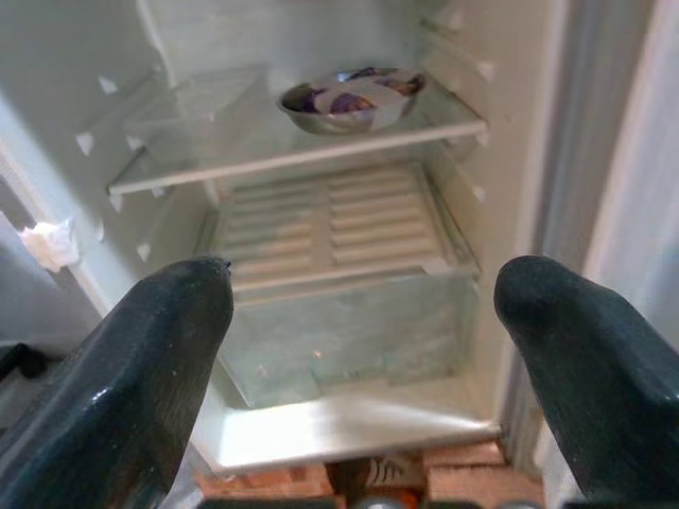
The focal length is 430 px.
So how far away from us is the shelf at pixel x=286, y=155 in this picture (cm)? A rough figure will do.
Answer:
approximately 44 centimeters
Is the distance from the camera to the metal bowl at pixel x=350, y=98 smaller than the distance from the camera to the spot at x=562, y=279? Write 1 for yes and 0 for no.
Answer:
0
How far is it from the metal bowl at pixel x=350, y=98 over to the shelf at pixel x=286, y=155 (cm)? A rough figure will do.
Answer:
approximately 9 centimeters
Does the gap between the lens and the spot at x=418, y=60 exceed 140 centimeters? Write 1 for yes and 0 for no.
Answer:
0
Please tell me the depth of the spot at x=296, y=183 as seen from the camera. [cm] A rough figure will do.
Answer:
approximately 70 centimeters
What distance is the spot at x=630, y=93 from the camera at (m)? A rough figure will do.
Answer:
approximately 0.23 meters
